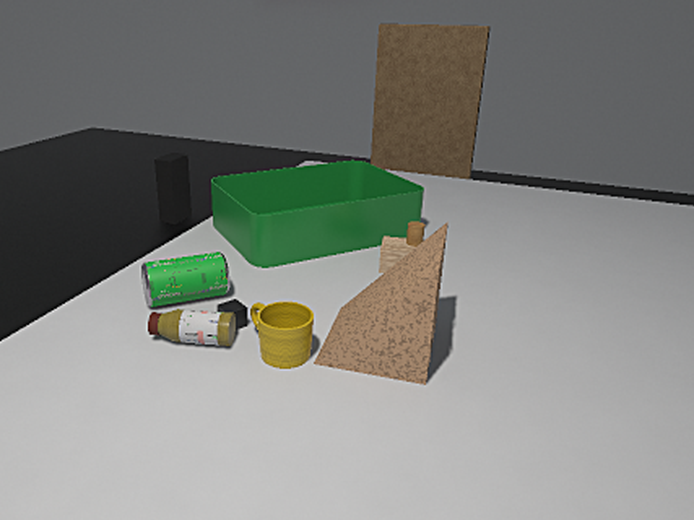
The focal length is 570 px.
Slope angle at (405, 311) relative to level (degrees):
90°
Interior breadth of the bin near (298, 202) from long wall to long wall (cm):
24.7 cm
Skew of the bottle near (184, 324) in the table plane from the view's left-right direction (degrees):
3°
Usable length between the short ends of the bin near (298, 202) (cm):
35.2 cm
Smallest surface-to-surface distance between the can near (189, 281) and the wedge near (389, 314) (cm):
16.8 cm
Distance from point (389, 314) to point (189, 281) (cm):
31.5 cm
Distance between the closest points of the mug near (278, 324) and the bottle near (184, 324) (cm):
2.1 cm
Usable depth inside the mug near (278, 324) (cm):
5.2 cm
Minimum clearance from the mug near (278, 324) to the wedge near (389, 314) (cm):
0.8 cm
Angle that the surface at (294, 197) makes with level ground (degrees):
90°
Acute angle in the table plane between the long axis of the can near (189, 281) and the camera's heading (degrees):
63°
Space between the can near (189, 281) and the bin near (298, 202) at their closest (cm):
8.5 cm
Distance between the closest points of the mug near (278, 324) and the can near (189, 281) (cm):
9.6 cm
